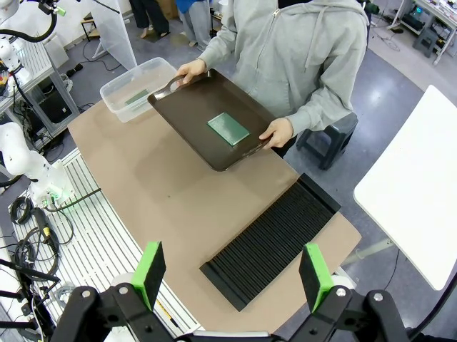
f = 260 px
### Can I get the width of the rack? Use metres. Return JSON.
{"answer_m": 0.178}

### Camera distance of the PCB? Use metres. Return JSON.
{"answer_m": 0.787}

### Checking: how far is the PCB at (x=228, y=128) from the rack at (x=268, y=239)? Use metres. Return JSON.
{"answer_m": 0.370}

